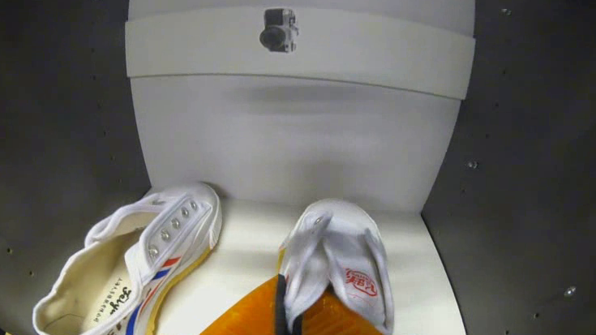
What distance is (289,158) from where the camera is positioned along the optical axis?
0.260m

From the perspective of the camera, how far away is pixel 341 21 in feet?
0.621

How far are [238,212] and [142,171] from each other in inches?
5.21

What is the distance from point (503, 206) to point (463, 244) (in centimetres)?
6.2

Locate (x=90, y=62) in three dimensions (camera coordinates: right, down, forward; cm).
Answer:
(-18.0, -10.6, 16.2)

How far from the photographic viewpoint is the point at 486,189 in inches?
6.79

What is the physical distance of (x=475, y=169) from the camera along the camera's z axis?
0.626 ft

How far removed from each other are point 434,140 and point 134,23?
0.330m

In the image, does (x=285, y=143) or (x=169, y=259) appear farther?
(x=285, y=143)

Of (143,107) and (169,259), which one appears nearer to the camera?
(169,259)

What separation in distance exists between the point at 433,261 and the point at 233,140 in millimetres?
240

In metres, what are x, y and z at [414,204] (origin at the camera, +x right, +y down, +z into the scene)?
(0.135, 0.048, 0.284)

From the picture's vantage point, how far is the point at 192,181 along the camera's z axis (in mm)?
289

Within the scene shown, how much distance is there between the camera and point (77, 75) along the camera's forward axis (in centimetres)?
15.1

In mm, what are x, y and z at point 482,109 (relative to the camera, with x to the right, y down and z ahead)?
(158, -56, 181)

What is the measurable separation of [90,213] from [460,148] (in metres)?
0.356

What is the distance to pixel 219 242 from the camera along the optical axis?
0.234 m

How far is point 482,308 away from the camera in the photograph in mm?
133

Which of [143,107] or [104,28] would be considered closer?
[104,28]

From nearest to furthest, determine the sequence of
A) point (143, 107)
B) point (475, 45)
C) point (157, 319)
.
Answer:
1. point (157, 319)
2. point (475, 45)
3. point (143, 107)

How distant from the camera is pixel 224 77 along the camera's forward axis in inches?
8.69

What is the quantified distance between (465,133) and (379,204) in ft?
0.426

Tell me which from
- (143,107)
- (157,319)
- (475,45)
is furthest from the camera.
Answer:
(143,107)
